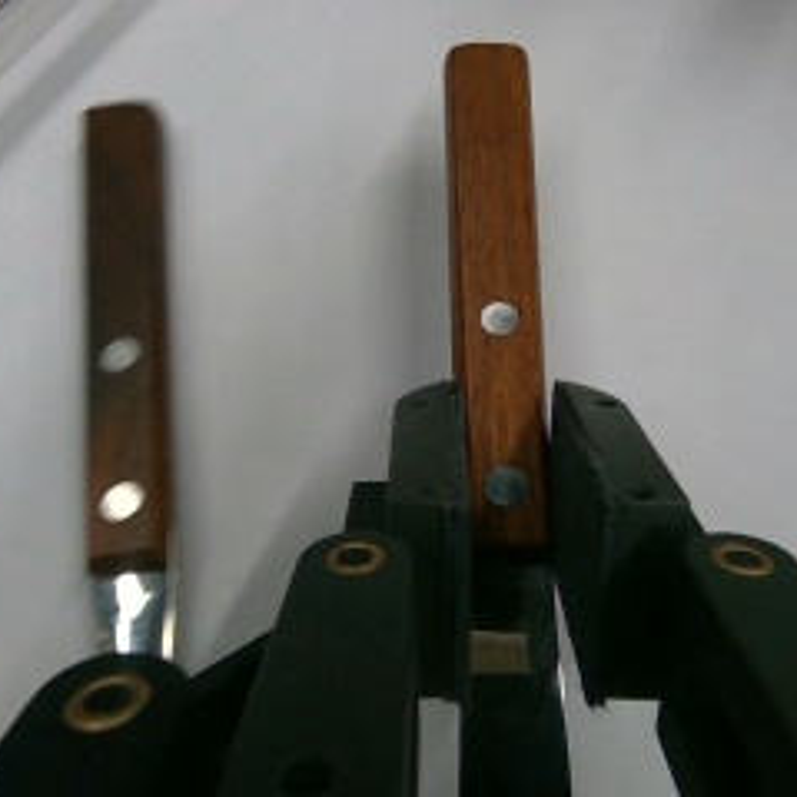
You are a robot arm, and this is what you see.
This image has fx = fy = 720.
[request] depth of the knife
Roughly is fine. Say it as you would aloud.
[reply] Ten centimetres
